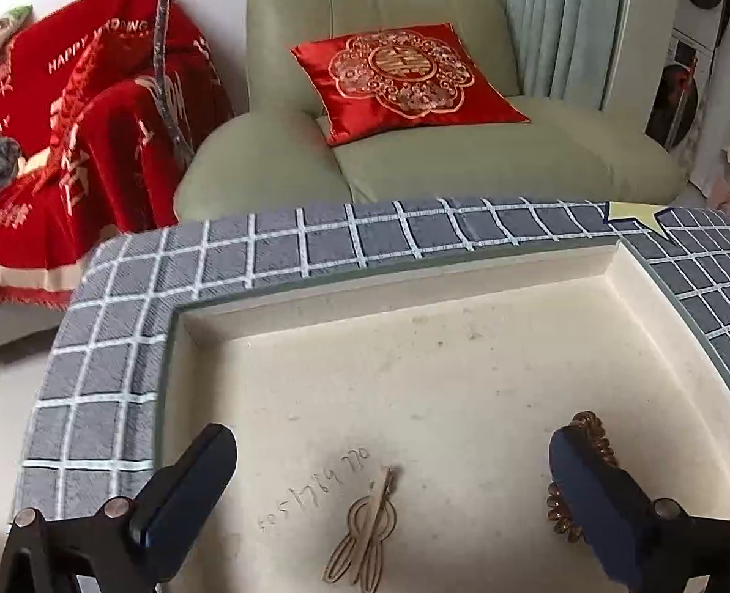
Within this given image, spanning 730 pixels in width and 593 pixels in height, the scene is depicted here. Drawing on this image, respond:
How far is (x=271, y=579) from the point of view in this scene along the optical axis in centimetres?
11.9

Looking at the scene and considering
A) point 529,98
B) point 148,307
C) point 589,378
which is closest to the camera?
point 589,378

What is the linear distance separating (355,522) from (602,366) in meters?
0.16

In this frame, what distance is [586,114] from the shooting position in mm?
715

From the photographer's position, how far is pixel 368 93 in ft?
2.16

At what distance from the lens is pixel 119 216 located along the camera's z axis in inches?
23.61

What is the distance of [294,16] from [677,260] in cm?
99.4

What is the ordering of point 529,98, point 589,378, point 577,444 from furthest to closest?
point 529,98
point 589,378
point 577,444

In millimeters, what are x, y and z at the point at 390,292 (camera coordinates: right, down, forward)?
(14, -2, 209)

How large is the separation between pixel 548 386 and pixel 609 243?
0.12 metres

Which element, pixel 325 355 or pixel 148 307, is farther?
pixel 148 307

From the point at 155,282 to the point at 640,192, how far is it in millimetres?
755

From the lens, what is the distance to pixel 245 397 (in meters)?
0.18

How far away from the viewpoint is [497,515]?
0.13 metres

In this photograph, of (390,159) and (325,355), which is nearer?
(325,355)

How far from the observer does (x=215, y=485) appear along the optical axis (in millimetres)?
88

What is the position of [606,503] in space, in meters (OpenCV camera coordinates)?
(0.054, 0.046, 0.063)

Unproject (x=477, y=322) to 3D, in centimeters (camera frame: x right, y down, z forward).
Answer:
(6.5, 1.5, 21.1)

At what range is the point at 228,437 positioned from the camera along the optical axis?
101mm

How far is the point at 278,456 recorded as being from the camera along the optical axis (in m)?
0.16

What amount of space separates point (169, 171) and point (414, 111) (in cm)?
46.7

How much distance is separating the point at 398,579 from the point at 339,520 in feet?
0.12

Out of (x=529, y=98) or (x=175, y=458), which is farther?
(x=529, y=98)
